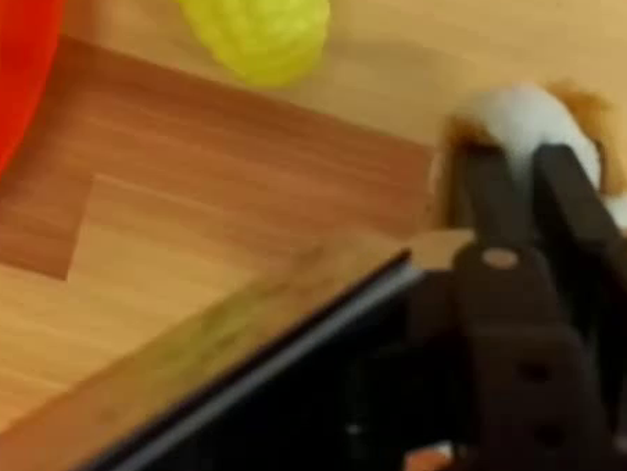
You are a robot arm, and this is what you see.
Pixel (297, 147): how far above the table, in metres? About 0.000 meters
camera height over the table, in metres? About 0.218 meters
